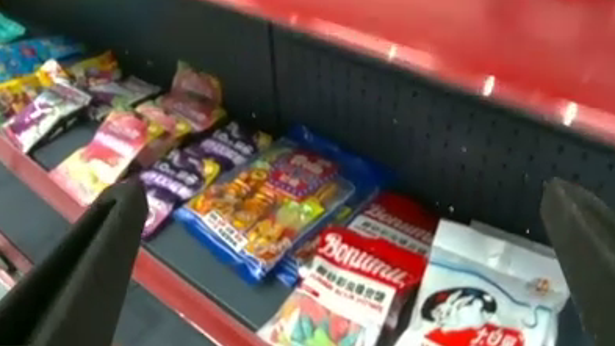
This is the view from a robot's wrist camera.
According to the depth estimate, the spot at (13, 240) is 120.1 centimeters from the camera.
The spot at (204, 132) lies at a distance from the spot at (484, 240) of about 47.7 centimeters.
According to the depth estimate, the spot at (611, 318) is 9.7 centimeters from the camera.
